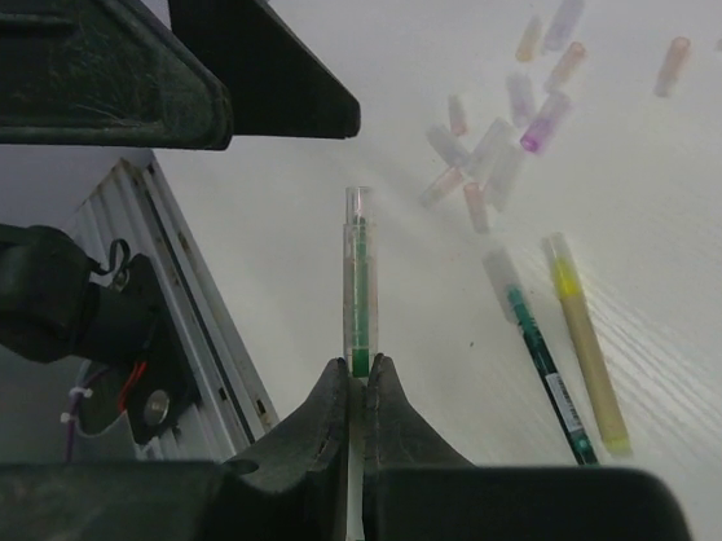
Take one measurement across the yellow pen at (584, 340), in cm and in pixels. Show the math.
Physical span ≈ 12.2 cm
Edges: (552, 236), (620, 453)
Apparent span = √((620 − 552)² + (453 − 236)²) = 227 px
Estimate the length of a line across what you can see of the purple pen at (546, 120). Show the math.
Physical span ≈ 4.4 cm
Edges: (527, 151), (563, 94)
Apparent span = √((563 − 527)² + (151 − 94)²) = 67 px
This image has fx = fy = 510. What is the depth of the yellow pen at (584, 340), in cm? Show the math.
Distance from the camera = focal length × physical span ÷ apparent span = 510 × 12.2 ÷ 227 = 27.4 cm
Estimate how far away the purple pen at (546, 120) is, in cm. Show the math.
Distance from the camera = focal length × physical span ÷ apparent span = 510 × 4.4 ÷ 67 = 33.5 cm
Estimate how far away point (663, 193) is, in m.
0.268
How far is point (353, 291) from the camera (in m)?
0.149
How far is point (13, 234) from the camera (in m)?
0.357
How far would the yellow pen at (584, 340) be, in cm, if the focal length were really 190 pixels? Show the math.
Distance from the camera = focal length × physical span ÷ apparent span = 190 × 12.2 ÷ 227 = 10.2 cm
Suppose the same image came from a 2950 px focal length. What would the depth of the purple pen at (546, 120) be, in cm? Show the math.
Distance from the camera = focal length × physical span ÷ apparent span = 2950 × 4.4 ÷ 67 = 193.7 cm
